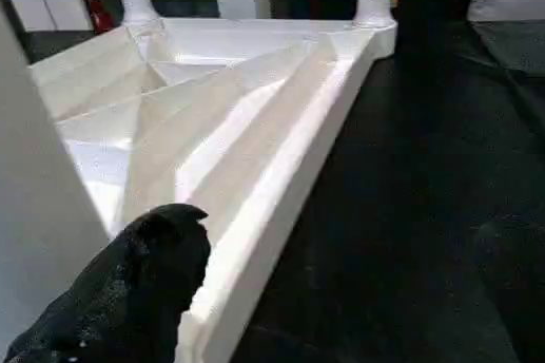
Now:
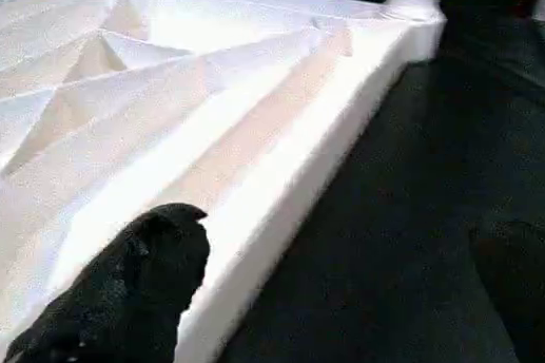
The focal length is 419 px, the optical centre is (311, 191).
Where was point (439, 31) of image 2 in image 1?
[395, 33]
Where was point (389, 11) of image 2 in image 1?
[358, 23]
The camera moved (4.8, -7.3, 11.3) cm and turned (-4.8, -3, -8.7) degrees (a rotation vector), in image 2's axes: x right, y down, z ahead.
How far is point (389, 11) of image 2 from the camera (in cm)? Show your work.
Same point in image 1: (358, 23)
Lens distortion: small
Corrected for the turn = (358, 23) rotated by (4.8, 3, 8.7) degrees = (411, -10)
Disparity in x = 411 - 389 = 22 px
Pixels from centre = 411 - 311 = 100 px
Depth = (focal length · move right - pixels from centre · move ahead) / disparity = (419 · 4.8 - 100 · 11.3) / 22 = (2011.2 - 1130) / 22 = 881.2 / 22 = 40.1 cm
